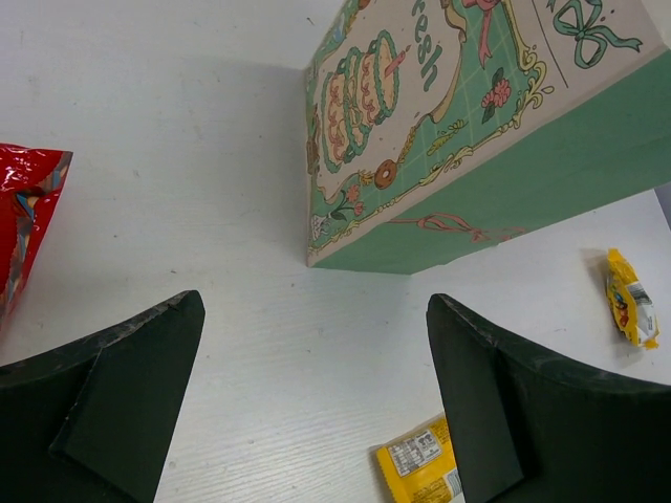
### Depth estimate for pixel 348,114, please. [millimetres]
315 mm

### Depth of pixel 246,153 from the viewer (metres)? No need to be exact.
0.36 m

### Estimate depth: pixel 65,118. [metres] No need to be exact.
0.30 m

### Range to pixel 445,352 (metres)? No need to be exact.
0.13 m

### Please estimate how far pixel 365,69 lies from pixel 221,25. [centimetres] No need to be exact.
18 cm

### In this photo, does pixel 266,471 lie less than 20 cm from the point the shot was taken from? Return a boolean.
false

